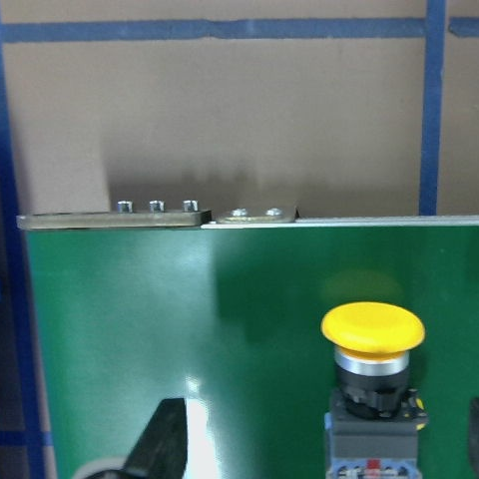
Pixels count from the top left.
Bucketing x into two bins where bin 0 is the right half, which does the yellow button at (380, 329) fall in, column 1 or column 0?
Column 0

Nudging the yellow button at (380, 329) so it sits nearer the image's vertical centre line means moving it which way, left or right?
Left

